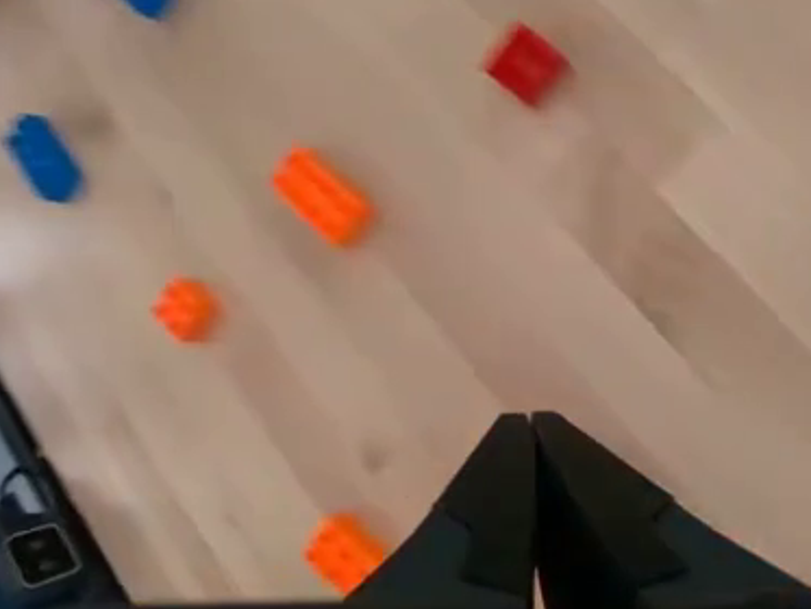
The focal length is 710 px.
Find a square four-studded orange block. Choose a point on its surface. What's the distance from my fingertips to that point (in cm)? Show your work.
Where the fingertips would meet: pixel (528, 450), depth ≈ 10.9 cm
Square four-studded orange block: pixel (188, 307), depth ≈ 47.5 cm
Forward = object depth - fingertip depth = 47.5 - 10.9 = 36.6 cm
Right of the fingertips ≈ -19.4 cm
Down from the fingertips ≈ -3.3 cm
Distance = sqrt(forward^2 + right^2 + down^2) = sqrt(36.6^2 + (-19.4)^2 + (-3.3)^2) = 41.6 cm
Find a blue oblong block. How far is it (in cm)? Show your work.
Position in the image: (33, 142)
Opposite edges: (18, 118), (69, 199)
Apparent span = sqrt((69 - 18)^2 + (199 - 118)^2) = 96 px
Actual span ≈ 7.4 cm
Depth = focal length * actual span / apparent span = 710 * 7.4 / 96 = 54.7 cm
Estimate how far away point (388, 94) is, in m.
0.43
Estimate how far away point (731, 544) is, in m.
0.07
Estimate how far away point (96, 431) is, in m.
0.54
